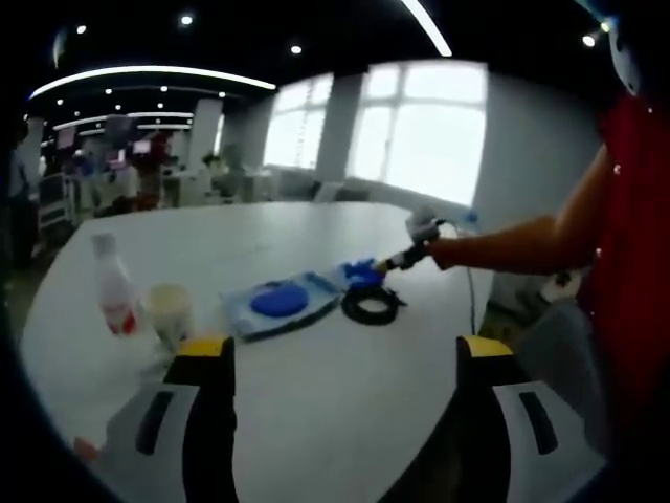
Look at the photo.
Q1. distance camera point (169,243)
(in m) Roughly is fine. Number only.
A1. 0.5

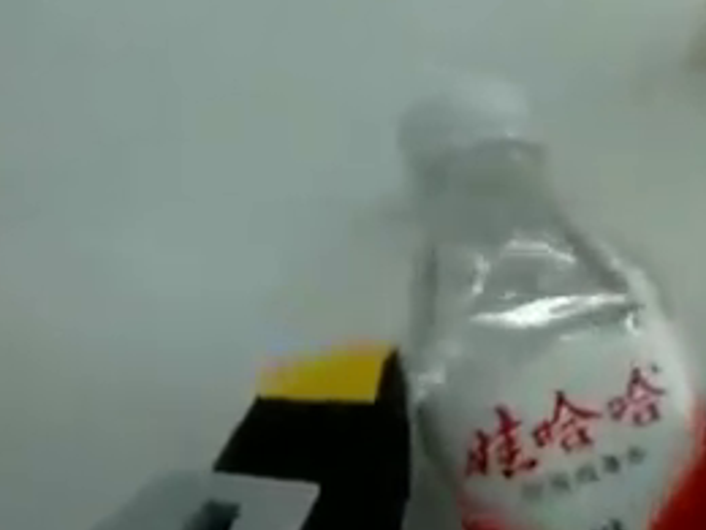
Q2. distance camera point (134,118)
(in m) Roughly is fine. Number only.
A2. 0.2

